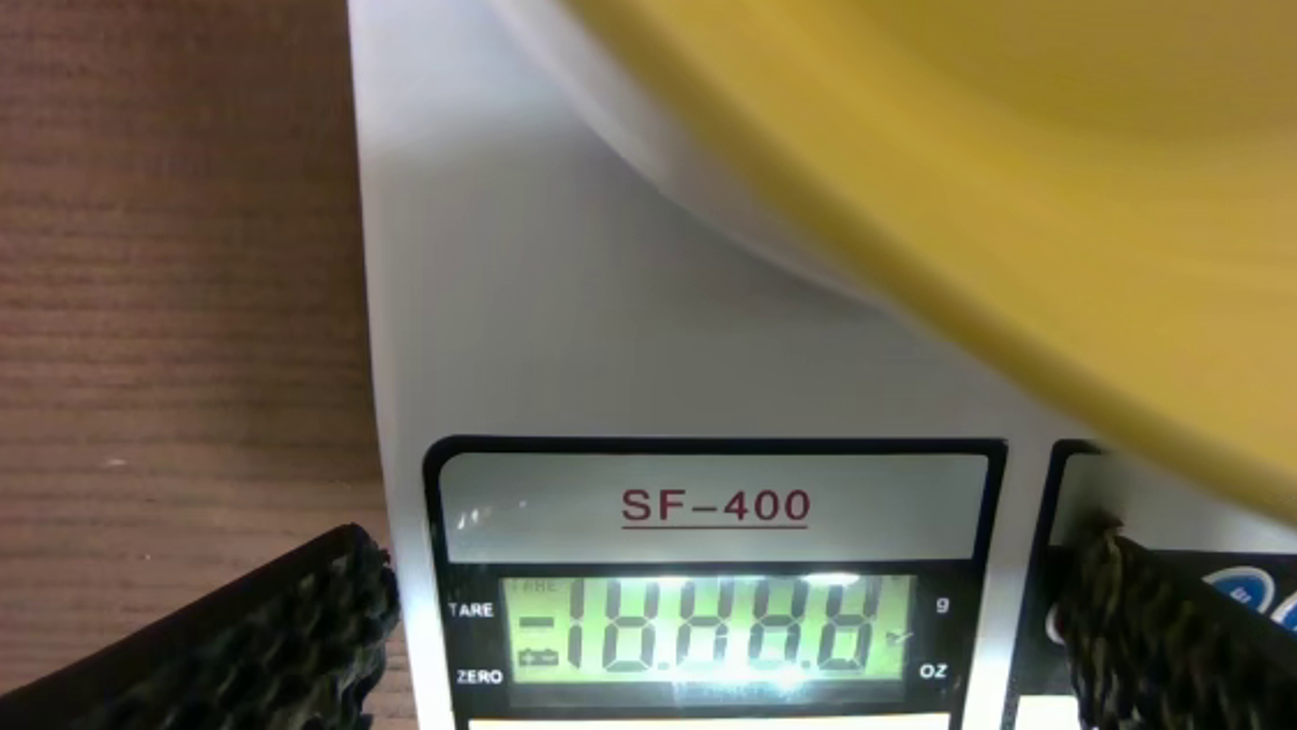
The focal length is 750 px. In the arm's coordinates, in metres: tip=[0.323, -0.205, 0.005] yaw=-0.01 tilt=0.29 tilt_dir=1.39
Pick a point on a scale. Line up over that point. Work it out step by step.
Scale: pixel (735, 500)
Where the gripper would land: (728, 581)
Gap right in the image ≈ 0.001 m
Gap up in the image ≈ 0.013 m
Image right, in the arm's axes = (cos(yaw), sin(yaw)) = (cos(-0.01), sin(-0.01)) = (1.000, -0.010)
Image up, in the arm's axes = (-sin(yaw), cos(yaw)) = (0.010, 1.000)
Move = gap right × image right + gap up × image up = 0.001 × (1.000, -0.010) + 0.013 × (0.010, 1.000) = (0.001, 0.013) m
New position = tip + move = (0.323, -0.205) + (0.001, 0.013) = (0.324, -0.192) m
Distance to move = √(0.001² + 0.013²) = 0.013 m
Lined up to begin with (within 0.02 m)? 0.013 < 0.02, so yes
